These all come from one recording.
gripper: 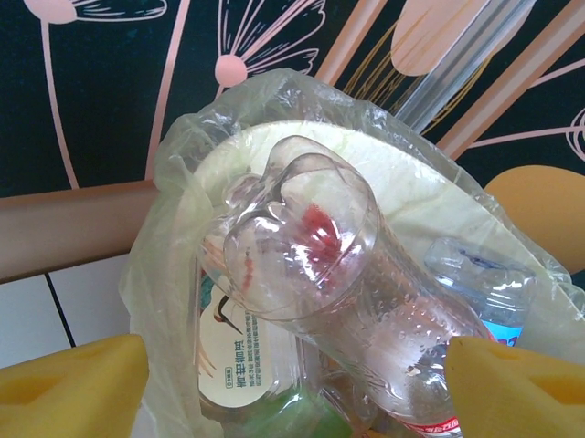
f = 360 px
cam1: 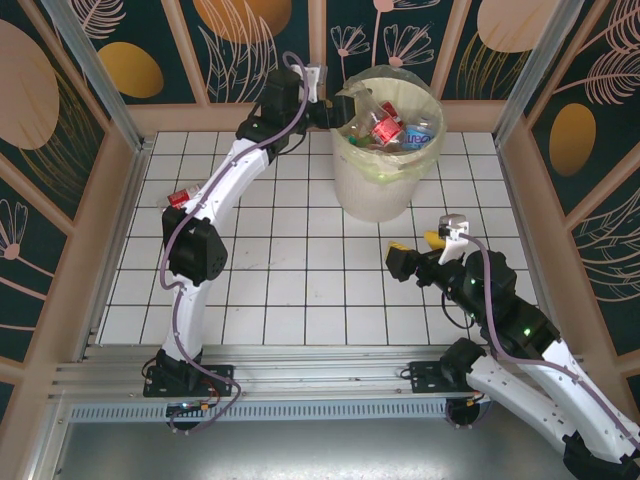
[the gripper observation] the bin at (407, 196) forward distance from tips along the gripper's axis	7.3 in
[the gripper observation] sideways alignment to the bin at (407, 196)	3.4 in right
